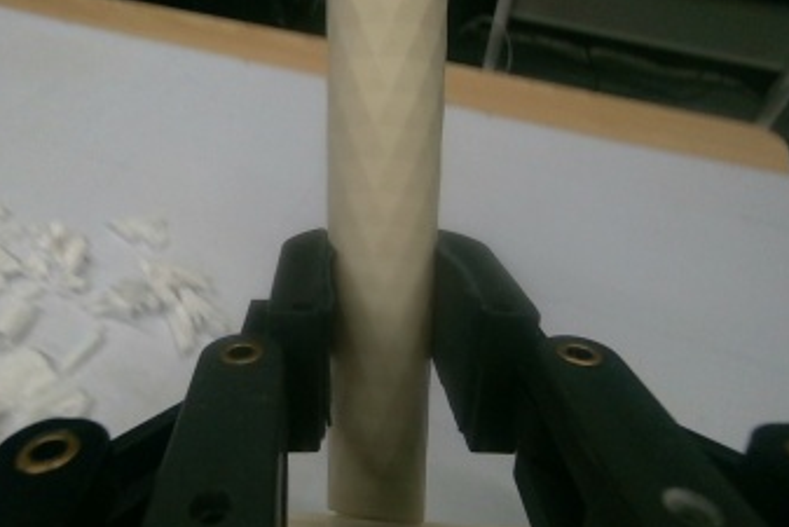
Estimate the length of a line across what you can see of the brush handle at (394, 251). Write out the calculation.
Actual size ~ 1.8 cm
Edges: (335, 251), (431, 251)
Apparent size = 431 - 335 = 96 px
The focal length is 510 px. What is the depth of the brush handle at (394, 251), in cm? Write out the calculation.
Distance from the camera = focal length * actual size / apparent size = 510 * 1.8 / 96 = 9.6 cm
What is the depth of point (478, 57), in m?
1.57
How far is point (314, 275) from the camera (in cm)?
8.8
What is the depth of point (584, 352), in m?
0.07
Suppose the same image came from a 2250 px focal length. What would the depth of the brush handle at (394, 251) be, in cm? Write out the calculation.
Distance from the camera = focal length * actual size / apparent size = 2250 * 1.8 / 96 = 42.2 cm
